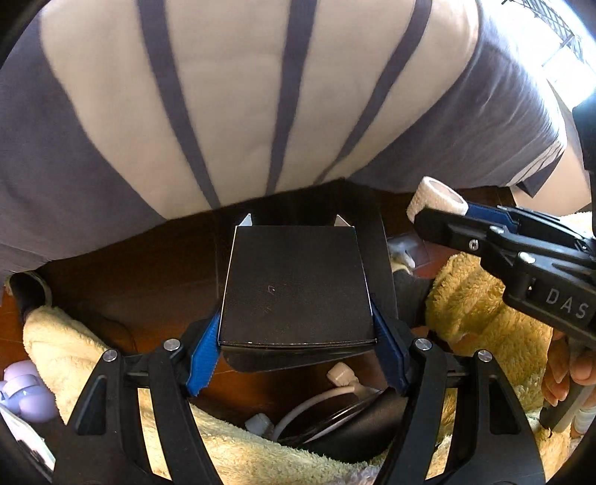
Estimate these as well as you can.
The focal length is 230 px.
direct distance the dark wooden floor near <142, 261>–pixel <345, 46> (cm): 46.9
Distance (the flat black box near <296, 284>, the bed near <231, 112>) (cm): 8.9
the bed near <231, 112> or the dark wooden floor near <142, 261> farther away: dark wooden floor
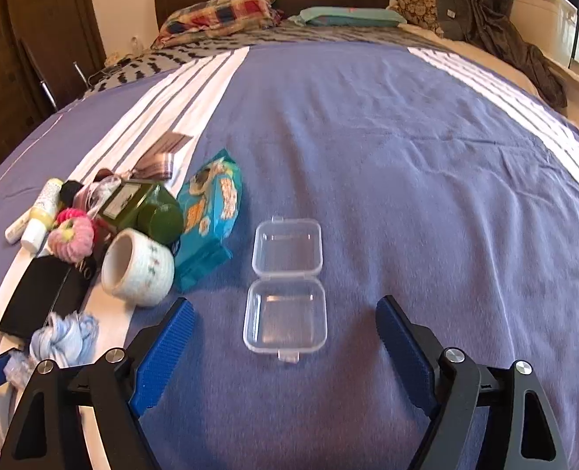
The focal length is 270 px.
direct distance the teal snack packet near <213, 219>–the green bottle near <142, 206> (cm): 4.5
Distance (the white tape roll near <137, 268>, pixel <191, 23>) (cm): 148.7
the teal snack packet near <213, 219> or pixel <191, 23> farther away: pixel <191, 23>
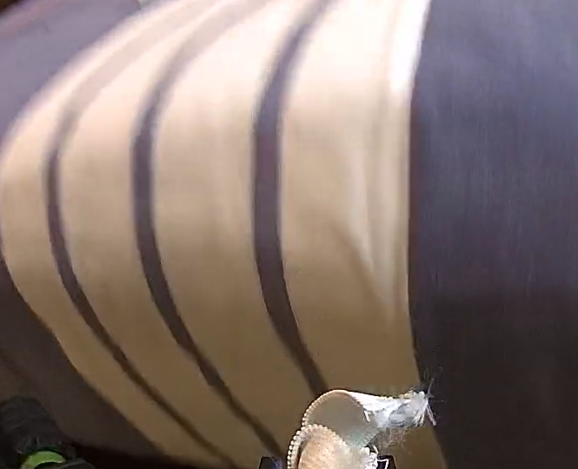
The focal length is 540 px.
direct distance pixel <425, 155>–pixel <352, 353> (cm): 7.3
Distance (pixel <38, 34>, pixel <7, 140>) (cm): 30.1
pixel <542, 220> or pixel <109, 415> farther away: pixel <109, 415>
